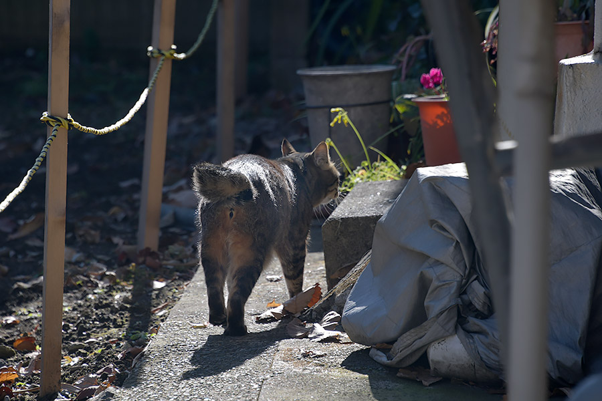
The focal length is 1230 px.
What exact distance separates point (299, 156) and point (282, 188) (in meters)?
1.57

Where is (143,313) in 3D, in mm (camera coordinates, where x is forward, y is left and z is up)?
(7562, 968, -693)

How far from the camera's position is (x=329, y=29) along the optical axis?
47.7 feet

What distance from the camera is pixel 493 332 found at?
165 inches

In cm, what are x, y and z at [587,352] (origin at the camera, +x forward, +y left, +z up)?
(429, -100, -53)

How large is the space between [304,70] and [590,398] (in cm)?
950

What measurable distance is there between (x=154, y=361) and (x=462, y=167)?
160cm

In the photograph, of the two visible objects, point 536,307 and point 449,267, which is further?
point 449,267

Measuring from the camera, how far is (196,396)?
4570mm

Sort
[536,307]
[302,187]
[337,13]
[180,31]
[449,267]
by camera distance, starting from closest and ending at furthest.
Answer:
[536,307]
[449,267]
[302,187]
[337,13]
[180,31]

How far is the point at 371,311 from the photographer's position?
15.5 feet

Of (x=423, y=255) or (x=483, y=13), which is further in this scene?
(x=483, y=13)

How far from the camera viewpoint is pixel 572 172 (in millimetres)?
4766

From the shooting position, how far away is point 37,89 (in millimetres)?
17812

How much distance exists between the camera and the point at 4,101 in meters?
17.6

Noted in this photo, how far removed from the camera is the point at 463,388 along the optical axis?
4297 mm

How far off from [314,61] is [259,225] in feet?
34.4

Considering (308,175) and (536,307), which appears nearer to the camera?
(536,307)

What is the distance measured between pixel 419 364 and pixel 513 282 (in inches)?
102

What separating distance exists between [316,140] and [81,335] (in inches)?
190

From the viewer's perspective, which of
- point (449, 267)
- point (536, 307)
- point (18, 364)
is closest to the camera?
point (536, 307)

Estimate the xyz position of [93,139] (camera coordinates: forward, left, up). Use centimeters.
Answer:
(1544, 261, 77)

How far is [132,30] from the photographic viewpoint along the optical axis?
20531 mm
